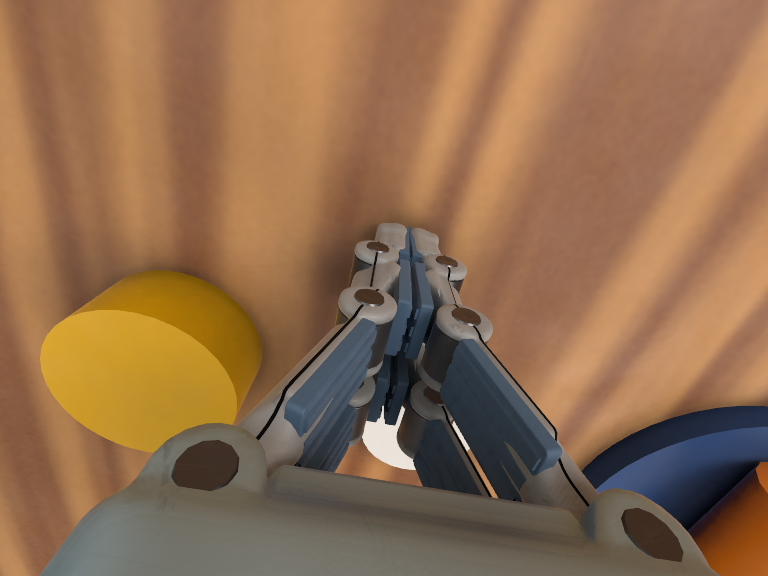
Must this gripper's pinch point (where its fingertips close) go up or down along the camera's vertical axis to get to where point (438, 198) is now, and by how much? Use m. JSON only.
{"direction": "up", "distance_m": 0.039}

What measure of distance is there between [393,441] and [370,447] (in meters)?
0.01

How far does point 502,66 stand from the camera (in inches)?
5.02

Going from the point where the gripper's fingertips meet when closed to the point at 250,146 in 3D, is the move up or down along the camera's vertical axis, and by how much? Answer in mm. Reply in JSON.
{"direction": "up", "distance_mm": 57}

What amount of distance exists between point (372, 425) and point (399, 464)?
3.4 cm

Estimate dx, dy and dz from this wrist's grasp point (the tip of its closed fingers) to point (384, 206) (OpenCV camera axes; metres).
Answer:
(-0.005, -0.036, 0.003)

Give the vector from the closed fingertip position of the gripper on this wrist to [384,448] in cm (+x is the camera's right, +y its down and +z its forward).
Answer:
(-0.5, 8.3, 5.1)

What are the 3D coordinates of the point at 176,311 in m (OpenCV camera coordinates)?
(-0.082, 0.009, 0.147)

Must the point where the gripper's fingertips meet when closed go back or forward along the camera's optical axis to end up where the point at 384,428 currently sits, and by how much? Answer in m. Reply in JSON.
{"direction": "forward", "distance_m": 0.044}

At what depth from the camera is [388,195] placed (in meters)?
0.15

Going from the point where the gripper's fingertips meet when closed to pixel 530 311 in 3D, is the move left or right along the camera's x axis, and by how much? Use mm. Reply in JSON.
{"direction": "right", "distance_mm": 64}

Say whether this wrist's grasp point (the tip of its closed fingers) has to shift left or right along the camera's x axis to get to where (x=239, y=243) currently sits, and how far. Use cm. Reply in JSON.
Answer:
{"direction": "left", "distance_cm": 6.7}

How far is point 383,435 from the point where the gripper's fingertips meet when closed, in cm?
8.8

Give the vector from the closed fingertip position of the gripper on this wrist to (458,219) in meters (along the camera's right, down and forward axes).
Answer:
(0.026, -0.032, 0.005)

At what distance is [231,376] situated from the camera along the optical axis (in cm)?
15.4

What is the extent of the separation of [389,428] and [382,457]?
0.02m

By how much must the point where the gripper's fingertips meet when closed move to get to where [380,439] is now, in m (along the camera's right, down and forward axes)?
(-0.007, 0.077, 0.048)

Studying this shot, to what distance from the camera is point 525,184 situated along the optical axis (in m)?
0.15

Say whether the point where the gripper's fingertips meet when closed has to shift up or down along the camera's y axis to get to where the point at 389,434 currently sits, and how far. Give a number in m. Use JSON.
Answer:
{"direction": "down", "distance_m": 0.074}

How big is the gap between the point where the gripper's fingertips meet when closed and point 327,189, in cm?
5.1
